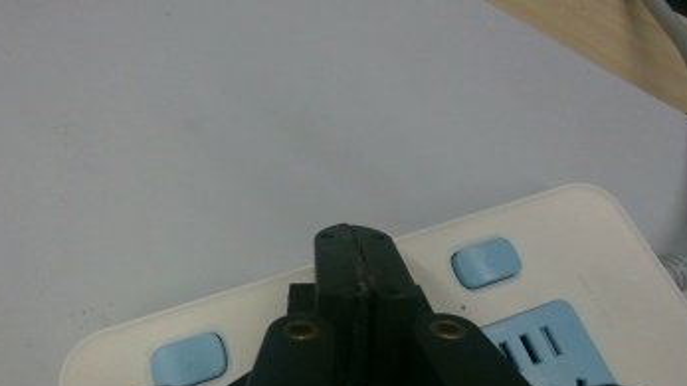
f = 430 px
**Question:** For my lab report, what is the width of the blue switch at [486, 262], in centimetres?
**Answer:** Around 1.1 centimeters across.

